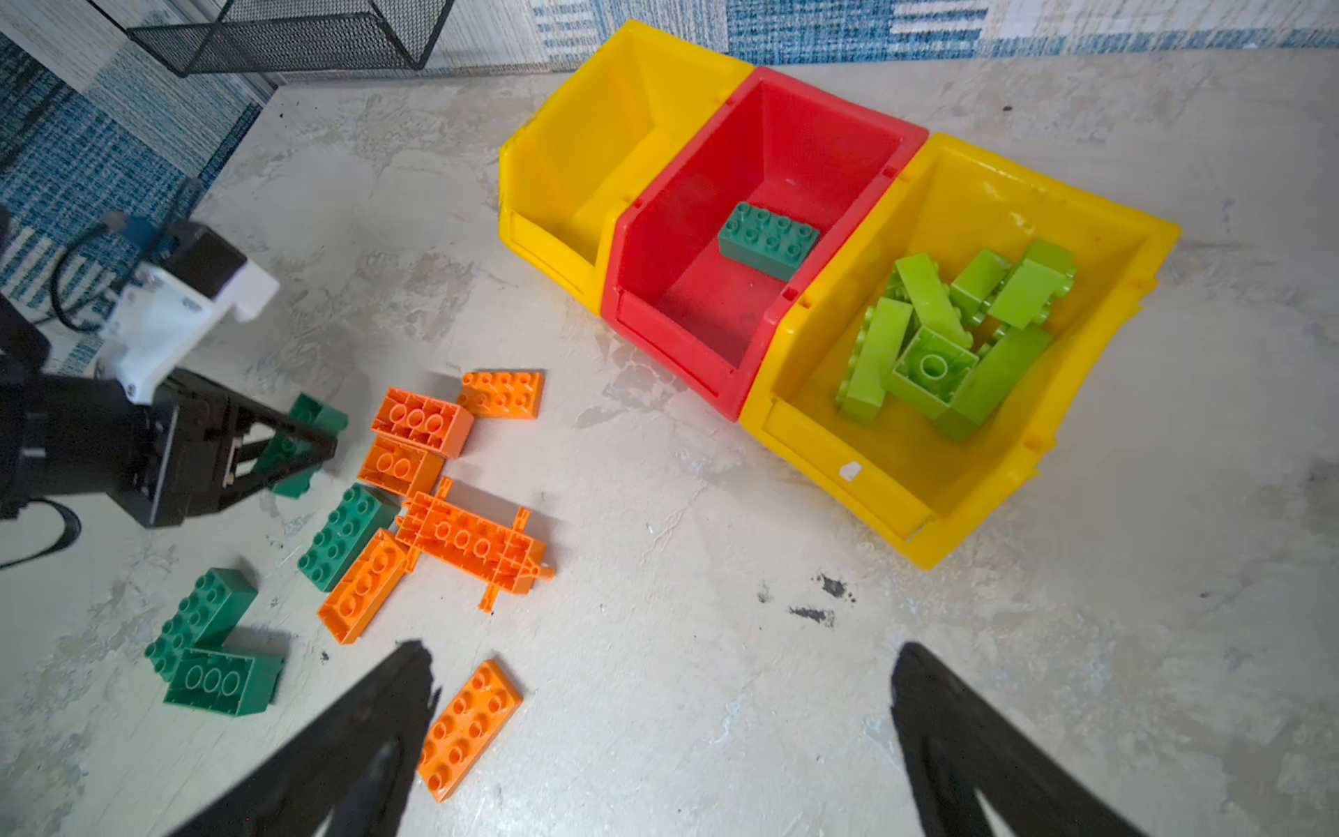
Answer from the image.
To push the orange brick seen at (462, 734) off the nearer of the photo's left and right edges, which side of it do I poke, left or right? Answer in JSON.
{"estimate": "right"}

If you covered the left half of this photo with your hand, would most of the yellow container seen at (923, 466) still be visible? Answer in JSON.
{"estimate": "yes"}

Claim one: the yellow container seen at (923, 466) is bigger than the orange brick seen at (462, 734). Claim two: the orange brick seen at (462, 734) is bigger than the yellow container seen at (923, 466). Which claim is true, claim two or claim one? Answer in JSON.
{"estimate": "claim one"}

